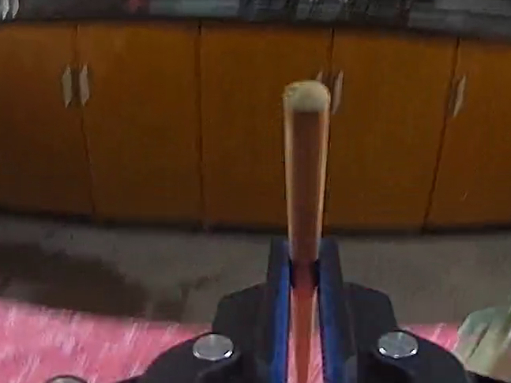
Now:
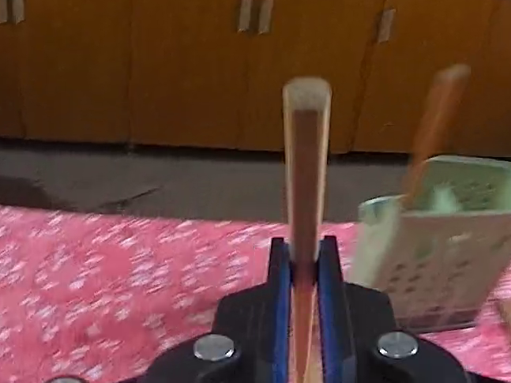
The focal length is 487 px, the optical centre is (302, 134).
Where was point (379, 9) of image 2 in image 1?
[452, 79]
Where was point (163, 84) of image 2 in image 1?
[235, 163]
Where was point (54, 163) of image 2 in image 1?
[125, 241]
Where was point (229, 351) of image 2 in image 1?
on the gripper
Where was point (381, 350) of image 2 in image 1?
on the gripper
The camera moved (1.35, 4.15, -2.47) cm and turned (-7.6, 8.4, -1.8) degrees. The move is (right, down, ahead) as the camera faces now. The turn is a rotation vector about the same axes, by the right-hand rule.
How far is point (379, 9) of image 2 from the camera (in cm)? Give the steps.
In image 1: (452, 79)
Lens distortion: too large to triangulate
Estimated depth: about 146.3 cm
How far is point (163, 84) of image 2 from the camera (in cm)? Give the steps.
In image 1: (235, 163)
Lens distortion: too large to triangulate
Estimated depth: about 147.3 cm
